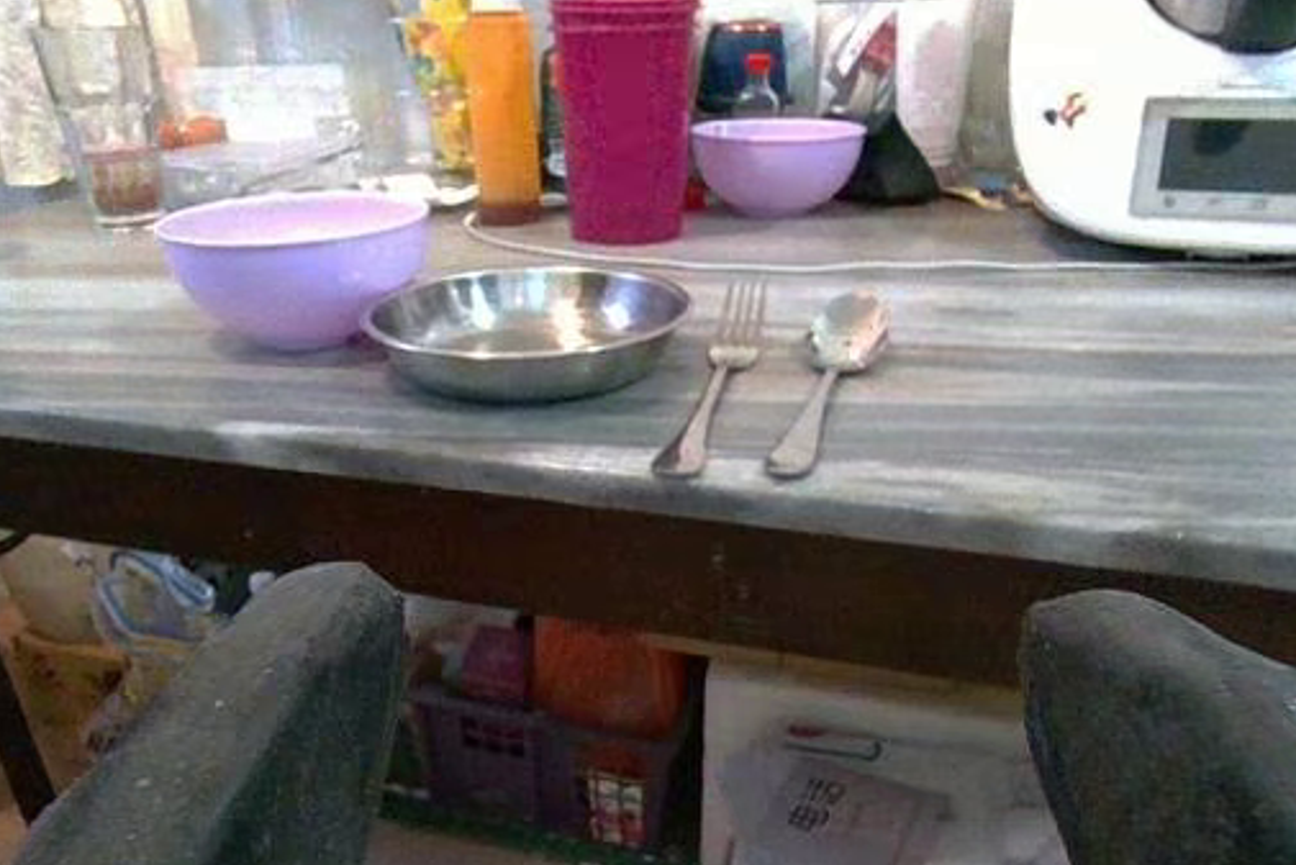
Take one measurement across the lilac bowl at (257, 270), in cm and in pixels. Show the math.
Actual size: about 12.6 cm
Opposite edges: (170, 270), (419, 270)
Size in the image = 419 - 170 = 249 px
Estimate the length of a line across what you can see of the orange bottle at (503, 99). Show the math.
Actual size: about 5.4 cm
Opposite edges: (467, 102), (536, 98)
Size in the image = sqrt((536 - 467)^2 + (102 - 98)^2) = 69 px
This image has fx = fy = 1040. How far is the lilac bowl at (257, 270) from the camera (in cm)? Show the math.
Depth = focal length * actual size / size in the image = 1040 * 12.6 / 249 = 52.6 cm
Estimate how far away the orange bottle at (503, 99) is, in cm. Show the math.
Depth = focal length * actual size / size in the image = 1040 * 5.4 / 69 = 81.4 cm
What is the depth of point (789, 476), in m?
0.41
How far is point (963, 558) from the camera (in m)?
0.39
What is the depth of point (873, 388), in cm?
48.8
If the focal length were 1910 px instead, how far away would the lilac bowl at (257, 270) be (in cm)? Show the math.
Depth = focal length * actual size / size in the image = 1910 * 12.6 / 249 = 96.7 cm
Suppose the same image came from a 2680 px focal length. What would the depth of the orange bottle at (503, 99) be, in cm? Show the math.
Depth = focal length * actual size / size in the image = 2680 * 5.4 / 69 = 209.7 cm
